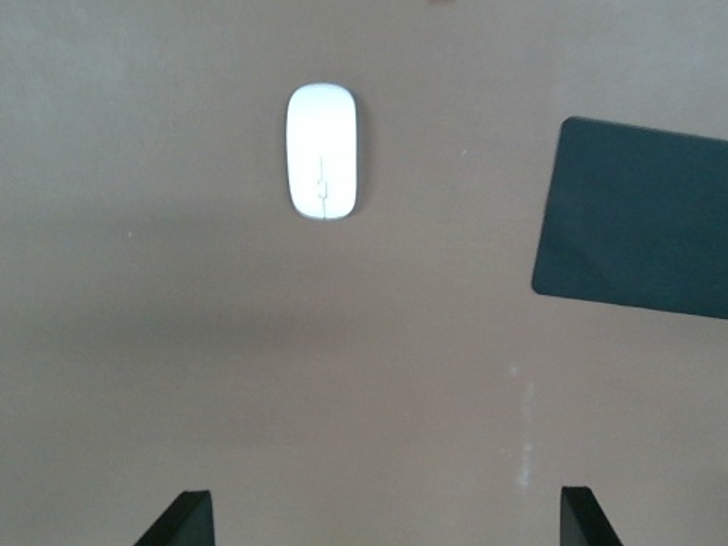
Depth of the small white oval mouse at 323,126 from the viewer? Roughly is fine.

50 centimetres, roughly.

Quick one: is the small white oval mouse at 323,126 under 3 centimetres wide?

No.

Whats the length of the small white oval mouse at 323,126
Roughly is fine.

11 centimetres, roughly.

